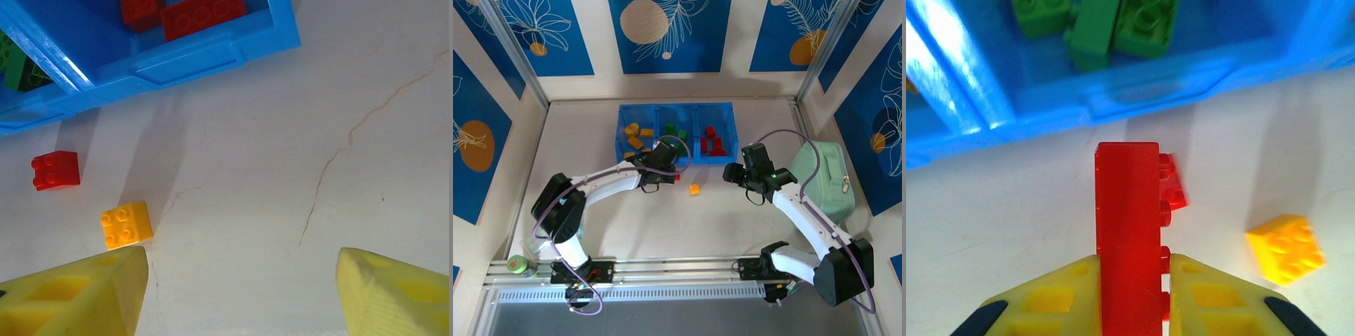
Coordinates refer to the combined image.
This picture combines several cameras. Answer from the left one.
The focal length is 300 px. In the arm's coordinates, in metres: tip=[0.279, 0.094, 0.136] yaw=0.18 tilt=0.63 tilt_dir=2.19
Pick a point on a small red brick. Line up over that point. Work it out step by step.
Small red brick: at (54, 170)
Going straight down, the gripper lands at: (292, 219)
Gap right in the picture ≈ -0.204 m
Gap up in the picture ≈ 0.035 m
Picture right, in the arm's axes = (cos(yaw), sin(yaw)) = (cos(0.18), sin(0.18)) = (0.984, 0.179)
Picture up, in the arm's axes = (-sin(yaw), cos(yaw)) = (-0.179, 0.984)
Move = gap right · picture right + gap up · picture up = -0.204 · (0.984, 0.179) + 0.035 · (-0.179, 0.984) = (-0.207, -0.002) m
New position = tip + move = (0.279, 0.094) + (-0.207, -0.002) = (0.072, 0.092) m
Distance to move = √((-0.207)² + (-0.002)²) = 0.207 m
Lined up before moving (within 0.02 m)? 0.207 ≥ 0.02, so no
